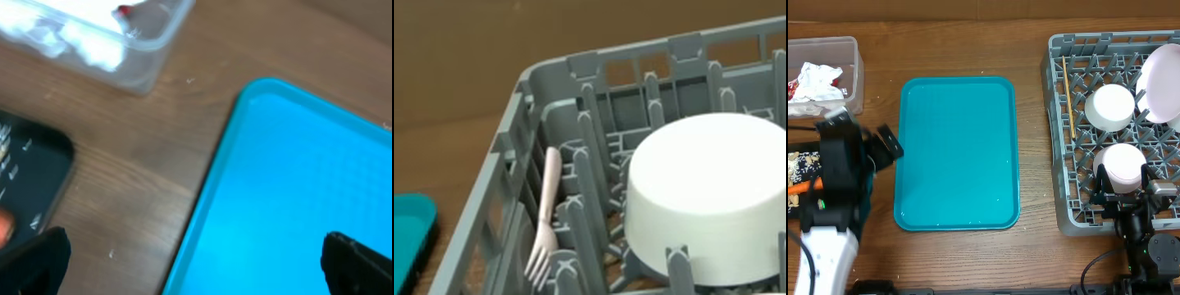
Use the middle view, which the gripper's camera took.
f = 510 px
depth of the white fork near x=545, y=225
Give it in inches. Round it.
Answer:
15 inches.
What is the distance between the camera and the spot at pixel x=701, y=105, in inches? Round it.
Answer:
19 inches.
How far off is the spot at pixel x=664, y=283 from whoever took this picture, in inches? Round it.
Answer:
13 inches.
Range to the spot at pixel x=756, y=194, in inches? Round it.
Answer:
11 inches.
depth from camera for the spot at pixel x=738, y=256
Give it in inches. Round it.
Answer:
10 inches.
